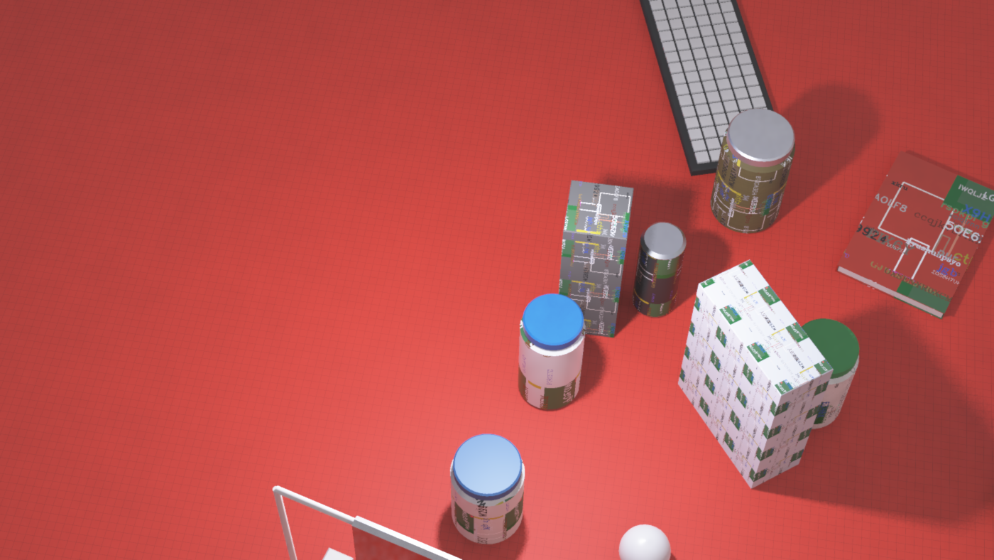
the book at pixel (919, 234) camera distance (centimetres) = 201
the point at (73, 509) camera distance (centimetres) = 182
the box at pixel (595, 251) camera distance (centimetres) = 180
the point at (554, 178) camera distance (centimetres) = 208
